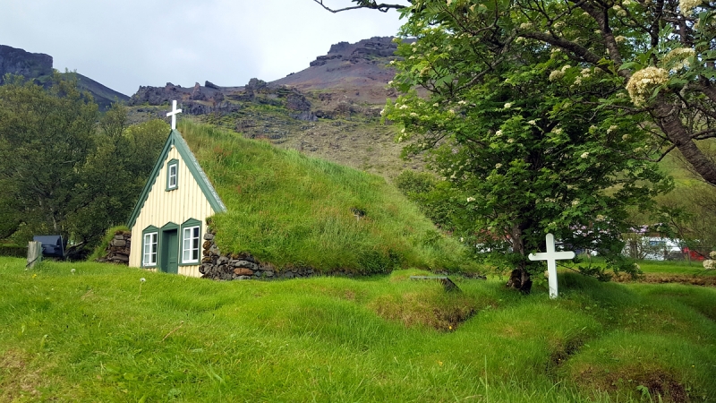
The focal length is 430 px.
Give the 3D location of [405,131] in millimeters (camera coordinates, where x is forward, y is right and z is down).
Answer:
(8352, 939, -1378)

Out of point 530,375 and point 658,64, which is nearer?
point 658,64

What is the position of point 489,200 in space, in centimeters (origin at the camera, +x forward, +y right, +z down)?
(880, 271, -3)

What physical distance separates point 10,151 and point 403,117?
31.1 metres

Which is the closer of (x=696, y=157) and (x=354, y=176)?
(x=696, y=157)

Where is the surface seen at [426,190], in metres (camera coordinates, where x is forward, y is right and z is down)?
(34.22, 5.50, -0.90)

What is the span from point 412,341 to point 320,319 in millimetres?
1652

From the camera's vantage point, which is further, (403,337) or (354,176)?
(354,176)

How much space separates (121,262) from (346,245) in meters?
11.7

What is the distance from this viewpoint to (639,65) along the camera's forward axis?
376 cm

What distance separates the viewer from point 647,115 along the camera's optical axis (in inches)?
246

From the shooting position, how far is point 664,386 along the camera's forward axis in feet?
18.6

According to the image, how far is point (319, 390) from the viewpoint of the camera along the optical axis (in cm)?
406

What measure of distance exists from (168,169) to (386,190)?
11.3 m

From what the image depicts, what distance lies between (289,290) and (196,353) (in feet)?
16.7

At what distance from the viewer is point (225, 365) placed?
4.68 meters

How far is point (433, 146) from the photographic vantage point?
952cm

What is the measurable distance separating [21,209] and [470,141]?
3199 cm

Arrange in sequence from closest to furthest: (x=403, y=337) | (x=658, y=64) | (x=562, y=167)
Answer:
(x=658, y=64)
(x=403, y=337)
(x=562, y=167)

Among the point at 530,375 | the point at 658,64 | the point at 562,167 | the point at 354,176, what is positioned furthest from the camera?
the point at 354,176

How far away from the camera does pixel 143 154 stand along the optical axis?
117ft

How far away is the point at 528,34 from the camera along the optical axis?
5.20 metres

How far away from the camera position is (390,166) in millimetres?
75500
